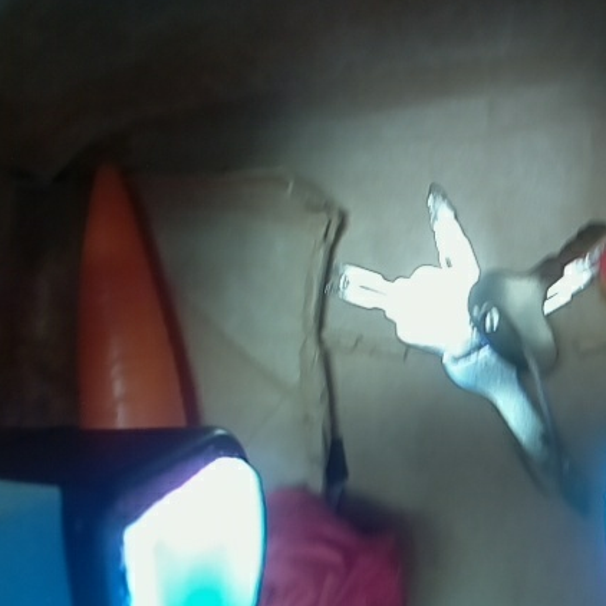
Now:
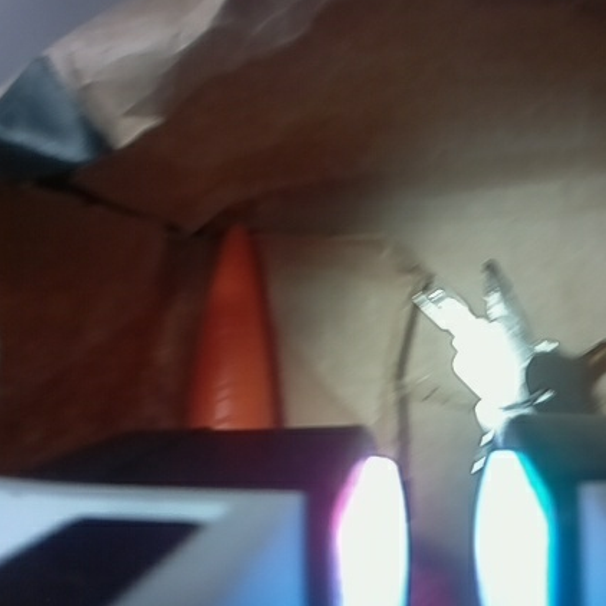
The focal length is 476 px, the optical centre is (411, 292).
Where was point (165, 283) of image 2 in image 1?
[28, 244]
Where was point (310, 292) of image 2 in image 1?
[206, 240]
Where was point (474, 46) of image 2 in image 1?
out of view
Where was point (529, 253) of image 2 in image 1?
[453, 182]
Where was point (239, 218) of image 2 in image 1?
[108, 157]
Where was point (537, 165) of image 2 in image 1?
[459, 79]
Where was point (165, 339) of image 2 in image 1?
[40, 309]
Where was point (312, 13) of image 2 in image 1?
out of view
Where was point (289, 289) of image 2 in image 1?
[180, 238]
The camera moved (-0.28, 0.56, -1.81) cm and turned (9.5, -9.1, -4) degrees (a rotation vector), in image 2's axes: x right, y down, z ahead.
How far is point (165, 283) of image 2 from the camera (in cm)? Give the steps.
Same point in image 1: (28, 244)
Lens distortion: too large to triangulate
Depth by eye ≈ 17.7 cm
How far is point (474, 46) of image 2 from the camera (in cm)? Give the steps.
Same point in image 1: out of view, so can't triangulate
Depth by eye ≈ 12.9 cm
